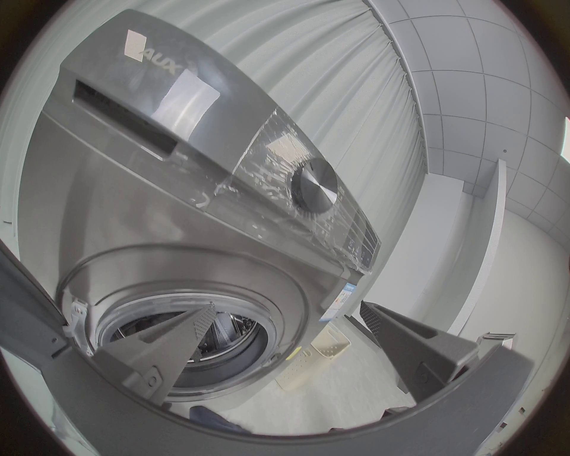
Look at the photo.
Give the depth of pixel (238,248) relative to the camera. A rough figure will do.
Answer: About 157 millimeters.
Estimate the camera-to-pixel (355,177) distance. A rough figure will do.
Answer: About 1042 millimeters.
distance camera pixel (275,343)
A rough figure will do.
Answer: About 281 millimeters.
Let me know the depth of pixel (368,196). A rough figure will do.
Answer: About 1211 millimeters.
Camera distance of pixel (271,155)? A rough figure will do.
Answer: About 135 millimeters.
